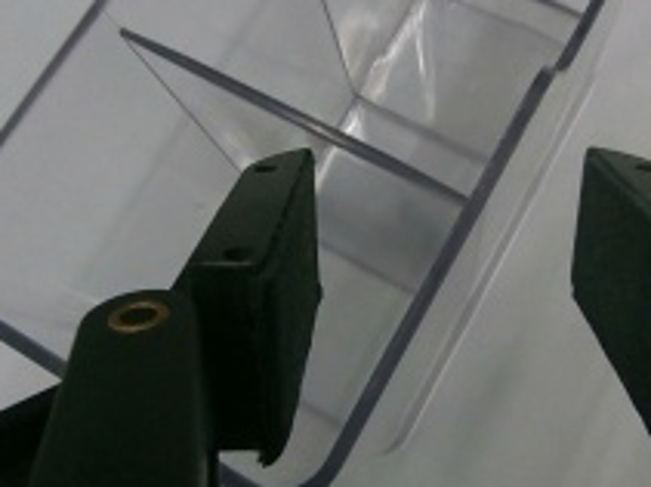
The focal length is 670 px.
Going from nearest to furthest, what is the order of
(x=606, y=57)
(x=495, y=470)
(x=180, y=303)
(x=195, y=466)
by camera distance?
(x=195, y=466)
(x=180, y=303)
(x=495, y=470)
(x=606, y=57)

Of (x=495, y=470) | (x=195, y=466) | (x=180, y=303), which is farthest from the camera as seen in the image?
(x=495, y=470)

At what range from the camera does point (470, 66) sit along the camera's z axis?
0.647ft

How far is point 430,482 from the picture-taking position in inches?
6.75

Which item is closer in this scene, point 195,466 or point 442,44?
point 195,466

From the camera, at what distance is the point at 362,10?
0.209 m

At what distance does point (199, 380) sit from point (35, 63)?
0.635 feet

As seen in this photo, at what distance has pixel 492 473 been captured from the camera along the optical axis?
6.64 inches

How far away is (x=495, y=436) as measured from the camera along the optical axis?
171mm

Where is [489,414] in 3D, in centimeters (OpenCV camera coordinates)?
(4.3, 4.5, 17.2)

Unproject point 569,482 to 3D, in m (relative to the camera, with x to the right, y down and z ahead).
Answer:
(0.062, 0.061, 0.164)

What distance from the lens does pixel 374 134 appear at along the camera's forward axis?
7.81 inches

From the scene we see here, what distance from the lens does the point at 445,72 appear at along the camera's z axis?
0.198 metres

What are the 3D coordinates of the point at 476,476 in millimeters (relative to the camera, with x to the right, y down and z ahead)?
(39, 60, 169)

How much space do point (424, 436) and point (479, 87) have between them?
0.101m

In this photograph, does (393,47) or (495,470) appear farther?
(393,47)

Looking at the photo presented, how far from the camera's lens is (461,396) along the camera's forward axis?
175 mm

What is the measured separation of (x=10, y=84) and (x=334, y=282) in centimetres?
12.7

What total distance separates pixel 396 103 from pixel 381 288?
56mm

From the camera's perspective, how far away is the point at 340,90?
0.669 feet

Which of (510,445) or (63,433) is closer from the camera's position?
(63,433)

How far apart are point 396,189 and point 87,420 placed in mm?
139
